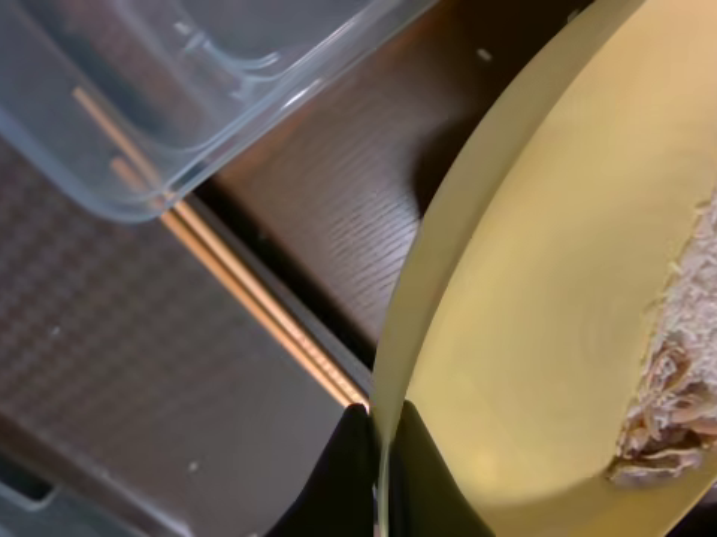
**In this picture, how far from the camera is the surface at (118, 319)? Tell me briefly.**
Around 307 mm.

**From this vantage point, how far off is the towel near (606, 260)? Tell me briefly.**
I can't spot any towel.

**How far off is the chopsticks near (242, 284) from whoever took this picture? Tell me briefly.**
275 mm or so.

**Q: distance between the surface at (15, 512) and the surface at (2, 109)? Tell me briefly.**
That's roughly 314 mm.

